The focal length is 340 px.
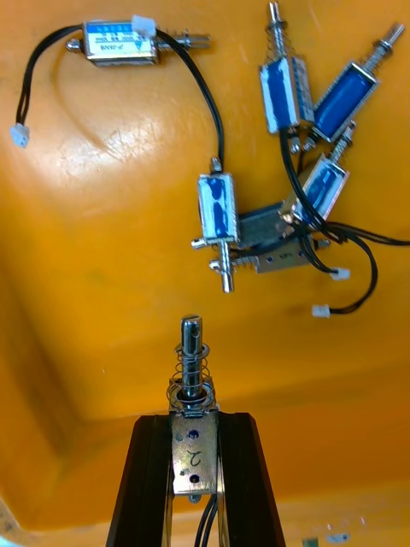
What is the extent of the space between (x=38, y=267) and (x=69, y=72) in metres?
0.102

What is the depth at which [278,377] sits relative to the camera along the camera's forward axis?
20.6cm

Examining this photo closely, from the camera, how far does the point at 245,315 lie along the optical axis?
19.2 centimetres

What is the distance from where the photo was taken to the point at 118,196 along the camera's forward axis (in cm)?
17.2

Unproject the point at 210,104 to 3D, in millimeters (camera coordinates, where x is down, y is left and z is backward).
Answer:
(-74, -6, -154)

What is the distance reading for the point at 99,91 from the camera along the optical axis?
0.156 meters

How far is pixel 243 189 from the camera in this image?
168 mm

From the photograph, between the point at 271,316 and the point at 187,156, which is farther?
the point at 271,316

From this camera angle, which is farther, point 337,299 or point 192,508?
point 337,299

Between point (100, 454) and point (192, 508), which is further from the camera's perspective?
point (100, 454)

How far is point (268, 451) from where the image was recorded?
0.174m

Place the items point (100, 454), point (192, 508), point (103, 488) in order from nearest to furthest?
1. point (192, 508)
2. point (103, 488)
3. point (100, 454)

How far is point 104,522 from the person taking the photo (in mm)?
164

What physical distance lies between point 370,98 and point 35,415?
241mm

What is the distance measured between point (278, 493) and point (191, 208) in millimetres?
142

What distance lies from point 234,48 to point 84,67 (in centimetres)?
6.9

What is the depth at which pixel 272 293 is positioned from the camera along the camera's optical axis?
187mm

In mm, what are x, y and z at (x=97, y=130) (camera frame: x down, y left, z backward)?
(-65, 48, -162)

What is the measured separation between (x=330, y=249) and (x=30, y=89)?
16.1cm

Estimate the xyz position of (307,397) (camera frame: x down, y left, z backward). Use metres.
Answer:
(0.079, -0.066, -0.199)

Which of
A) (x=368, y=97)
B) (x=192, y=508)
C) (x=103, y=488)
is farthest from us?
(x=103, y=488)

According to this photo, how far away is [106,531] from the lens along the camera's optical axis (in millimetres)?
164

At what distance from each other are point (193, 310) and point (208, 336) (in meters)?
0.019
